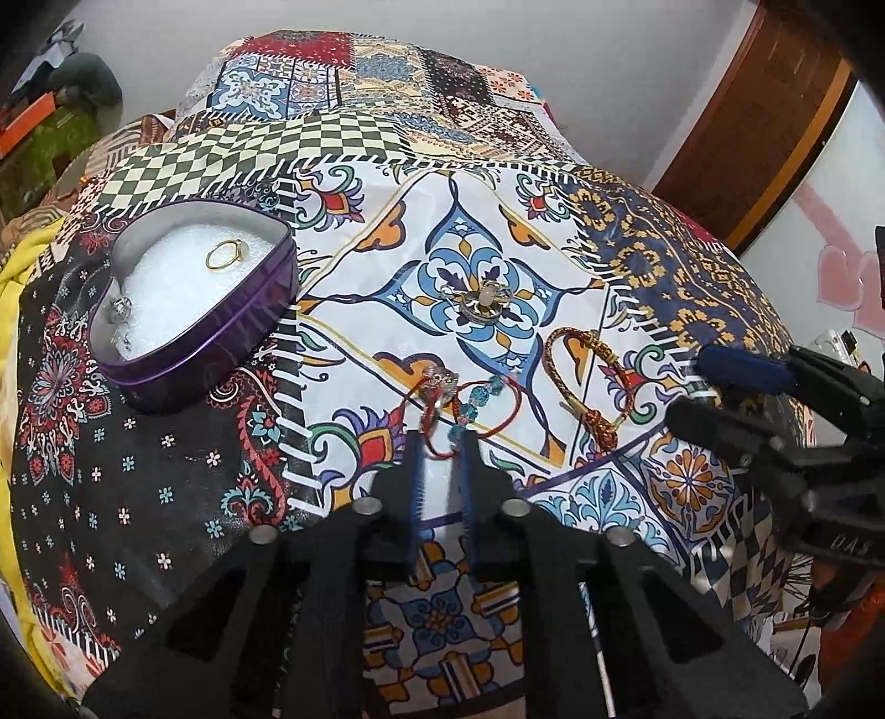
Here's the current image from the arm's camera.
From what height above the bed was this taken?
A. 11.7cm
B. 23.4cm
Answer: A
